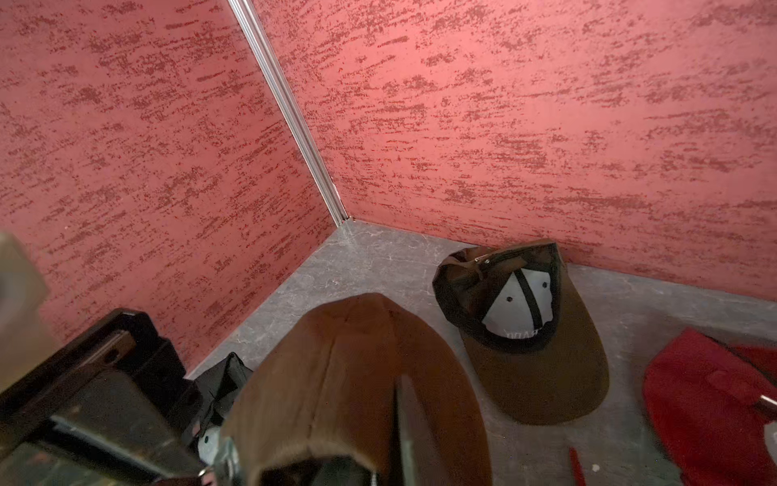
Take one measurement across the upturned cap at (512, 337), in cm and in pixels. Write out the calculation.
Real size: about 16.3 cm
Edge pixels: (468, 358), (584, 303)
Size in the image = sqrt((584 - 468)^2 + (358 - 303)^2) = 128 px
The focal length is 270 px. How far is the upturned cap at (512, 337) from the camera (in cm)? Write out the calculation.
Distance = focal length * real size / size in the image = 270 * 16.3 / 128 = 34.4 cm
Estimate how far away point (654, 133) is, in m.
0.319
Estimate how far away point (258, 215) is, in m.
0.706
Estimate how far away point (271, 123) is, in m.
0.691
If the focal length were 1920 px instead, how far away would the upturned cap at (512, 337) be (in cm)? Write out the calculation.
Distance = focal length * real size / size in the image = 1920 * 16.3 / 128 = 244.5 cm
